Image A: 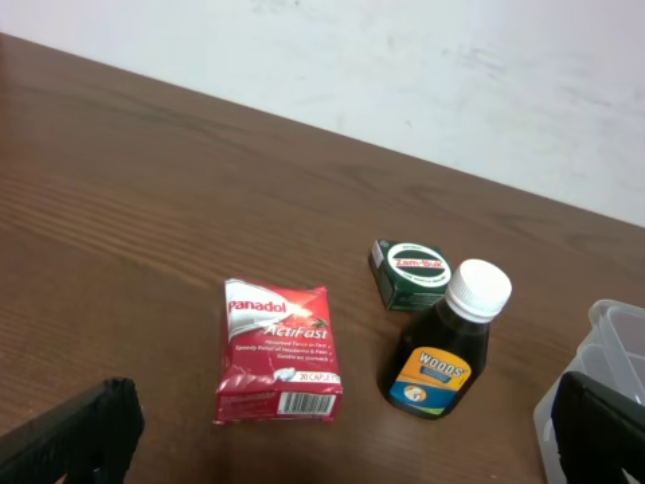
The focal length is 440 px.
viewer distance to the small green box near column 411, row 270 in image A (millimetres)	357
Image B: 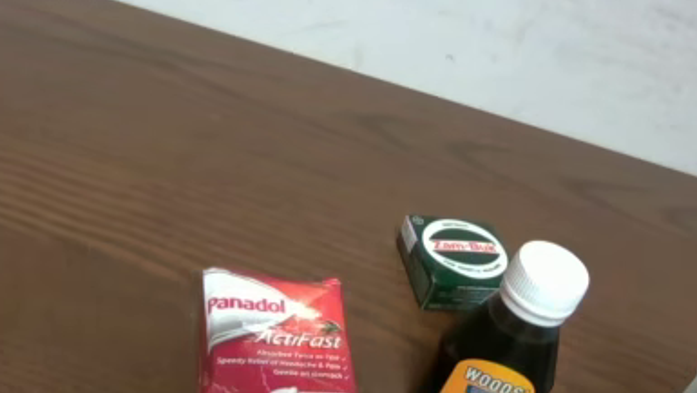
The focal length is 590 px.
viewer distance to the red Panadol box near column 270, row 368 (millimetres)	247
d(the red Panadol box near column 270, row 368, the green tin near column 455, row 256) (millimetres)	152
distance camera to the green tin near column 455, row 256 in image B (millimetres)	358
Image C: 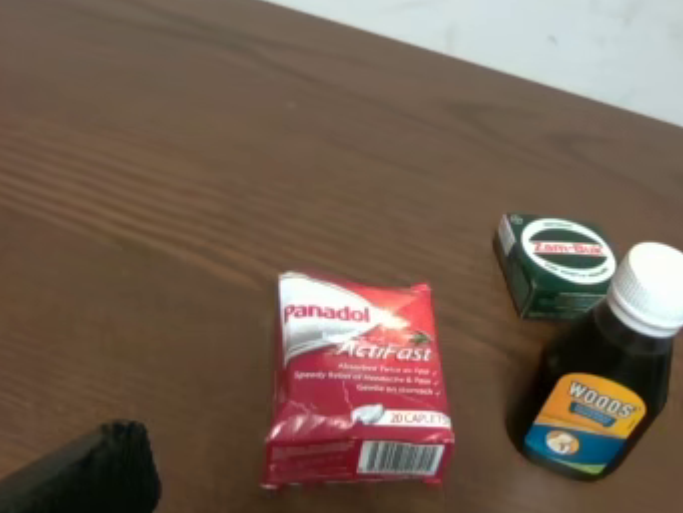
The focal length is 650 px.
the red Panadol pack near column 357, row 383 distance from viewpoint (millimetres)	255
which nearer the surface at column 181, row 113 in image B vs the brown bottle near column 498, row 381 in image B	brown bottle near column 498, row 381 in image B
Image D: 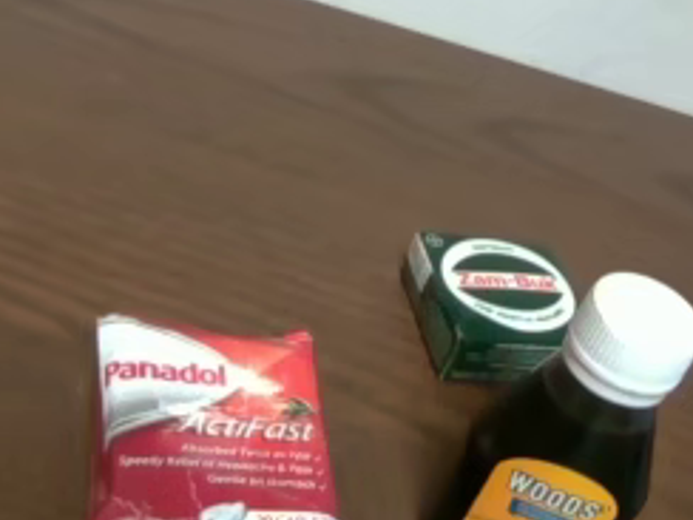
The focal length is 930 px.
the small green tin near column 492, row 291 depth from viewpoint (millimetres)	362
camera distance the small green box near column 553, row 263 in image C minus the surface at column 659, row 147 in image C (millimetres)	-190
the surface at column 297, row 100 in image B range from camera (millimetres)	543
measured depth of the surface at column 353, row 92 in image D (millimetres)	527
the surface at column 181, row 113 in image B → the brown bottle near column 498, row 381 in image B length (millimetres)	337
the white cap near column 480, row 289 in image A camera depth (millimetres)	220
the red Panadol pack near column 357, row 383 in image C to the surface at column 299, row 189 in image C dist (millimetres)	180
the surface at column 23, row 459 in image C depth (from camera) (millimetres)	257
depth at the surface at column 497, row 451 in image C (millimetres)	283
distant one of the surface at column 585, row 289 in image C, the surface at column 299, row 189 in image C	surface at column 299, row 189 in image C
